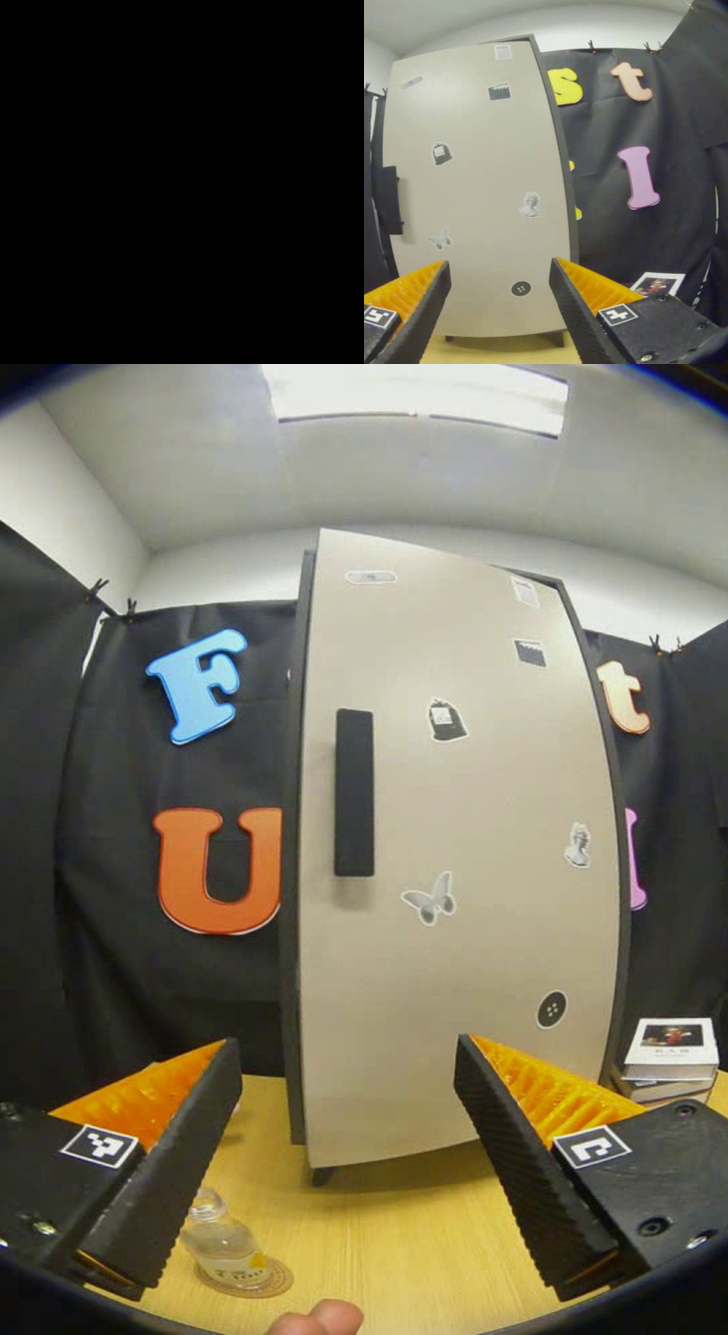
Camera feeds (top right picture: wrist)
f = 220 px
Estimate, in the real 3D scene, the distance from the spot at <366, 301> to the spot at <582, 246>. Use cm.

96.6

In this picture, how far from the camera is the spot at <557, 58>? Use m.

1.065

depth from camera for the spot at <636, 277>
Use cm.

89.5

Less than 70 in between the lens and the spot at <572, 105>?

yep

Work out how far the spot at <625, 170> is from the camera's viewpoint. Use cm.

94.9

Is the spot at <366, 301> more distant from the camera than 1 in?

yep

